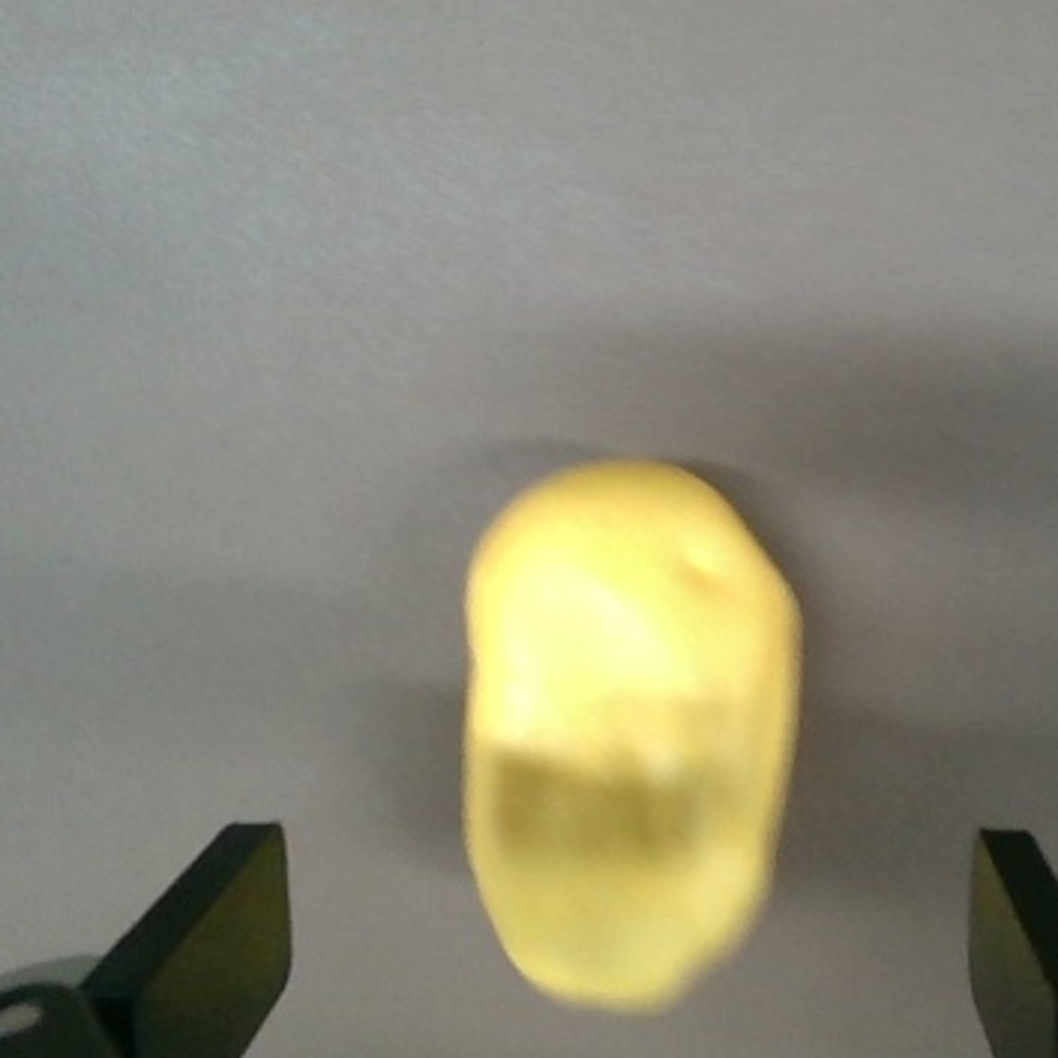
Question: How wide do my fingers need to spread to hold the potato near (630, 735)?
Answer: 5.1 cm

